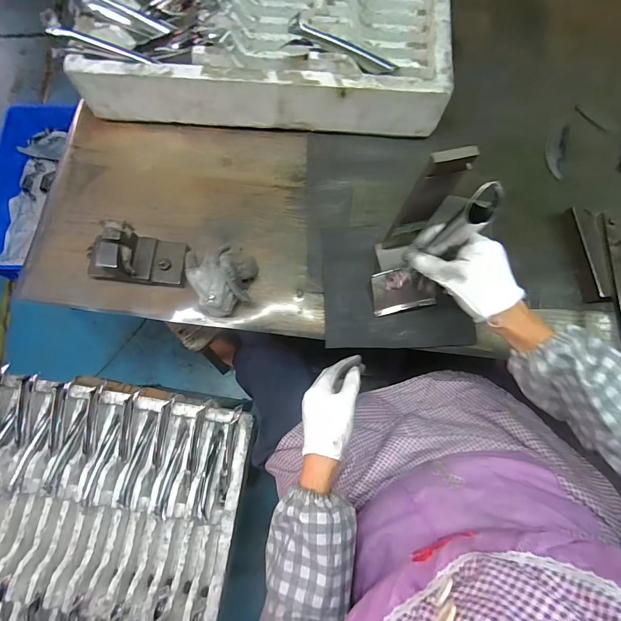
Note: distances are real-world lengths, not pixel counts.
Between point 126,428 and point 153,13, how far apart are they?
726 mm

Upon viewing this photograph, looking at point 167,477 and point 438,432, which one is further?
point 167,477

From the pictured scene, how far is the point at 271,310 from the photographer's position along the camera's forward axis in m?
0.494

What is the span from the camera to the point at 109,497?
2.051 ft

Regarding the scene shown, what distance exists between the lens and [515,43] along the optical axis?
0.644m

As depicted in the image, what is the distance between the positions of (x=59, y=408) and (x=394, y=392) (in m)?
0.653

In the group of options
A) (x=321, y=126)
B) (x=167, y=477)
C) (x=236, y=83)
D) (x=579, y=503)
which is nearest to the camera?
(x=579, y=503)

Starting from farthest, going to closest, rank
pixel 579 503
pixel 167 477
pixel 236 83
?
pixel 167 477 → pixel 236 83 → pixel 579 503

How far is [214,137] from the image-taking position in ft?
1.884

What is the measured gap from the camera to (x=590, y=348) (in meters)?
0.344

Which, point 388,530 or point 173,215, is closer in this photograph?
point 388,530

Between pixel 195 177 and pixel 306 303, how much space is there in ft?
0.917

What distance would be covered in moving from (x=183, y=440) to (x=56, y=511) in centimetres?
26.8

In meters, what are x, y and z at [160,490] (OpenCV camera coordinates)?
(-0.280, 0.336, 0.629)

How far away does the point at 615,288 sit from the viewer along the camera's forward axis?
1.562 ft

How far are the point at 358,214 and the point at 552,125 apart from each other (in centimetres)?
37.2

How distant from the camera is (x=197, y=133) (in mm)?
574

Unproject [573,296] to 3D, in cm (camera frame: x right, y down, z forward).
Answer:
(37.8, -2.0, 50.8)

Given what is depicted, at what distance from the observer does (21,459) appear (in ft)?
2.100

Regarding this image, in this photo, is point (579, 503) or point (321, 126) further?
point (321, 126)

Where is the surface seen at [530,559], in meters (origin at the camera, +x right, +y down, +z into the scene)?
(0.145, 0.165, 0.229)

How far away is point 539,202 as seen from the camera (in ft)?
1.813

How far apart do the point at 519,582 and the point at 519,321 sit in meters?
0.235
